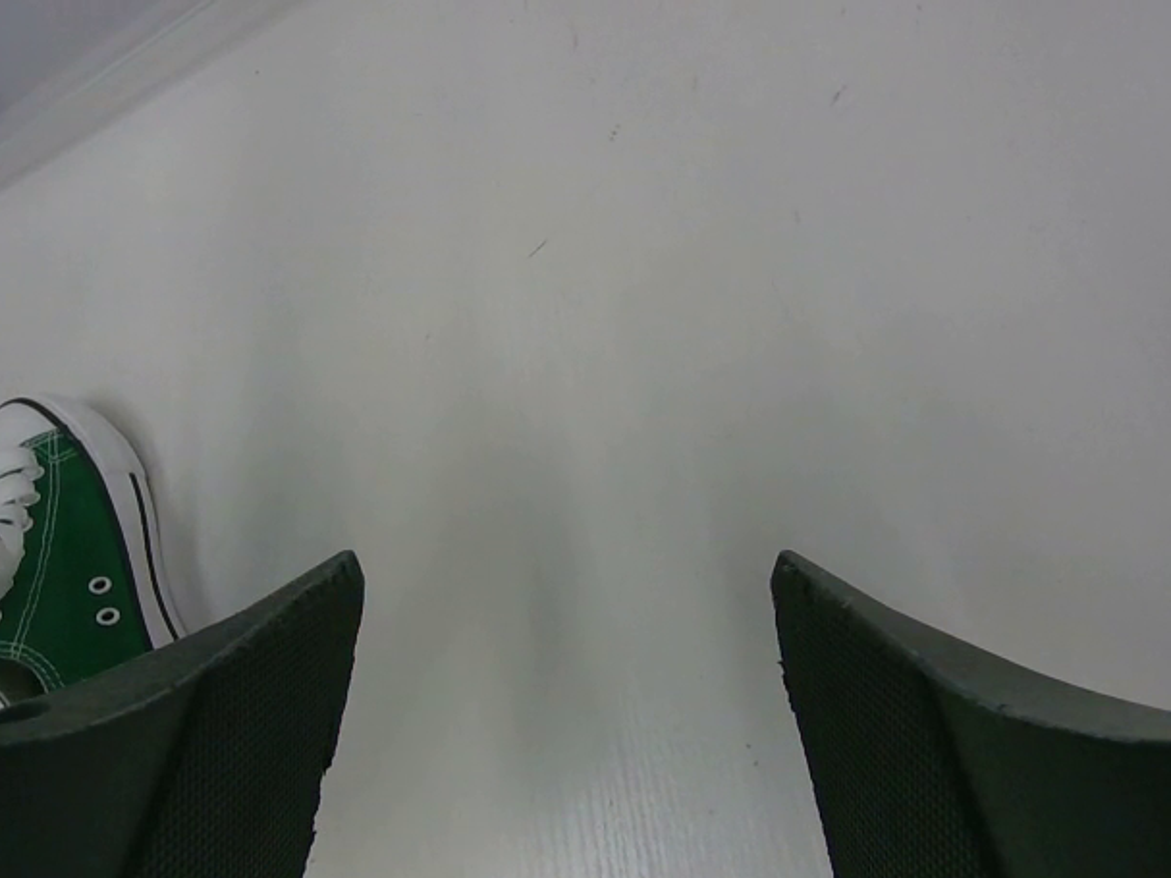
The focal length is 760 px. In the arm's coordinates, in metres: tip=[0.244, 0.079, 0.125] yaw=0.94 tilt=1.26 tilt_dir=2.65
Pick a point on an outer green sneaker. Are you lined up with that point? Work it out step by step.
Outer green sneaker: at (60, 487)
Spot straight below the gripper: (706, 643)
Offset right in the image ≈ -0.282 m
Offset up in the image ≈ 0.081 m
Image right, in the arm's axes = (cos(yaw), sin(yaw)) = (cos(0.94), sin(0.94)) = (0.590, 0.808)
Image up, in the arm's axes = (-sin(yaw), cos(yaw)) = (-0.808, 0.590)
Move = offset right · image right + offset up · image up = -0.282 · (0.590, 0.808) + 0.081 · (-0.808, 0.590) = (-0.232, -0.180) m
Goal = tip + move = (0.244, 0.079) + (-0.232, -0.180) = (0.012, -0.101) m
Distance to move = √((-0.232)² + (-0.180)²) = 0.294 m
Lined up (within 0.02 m)? 0.294 ≥ 0.02, so no
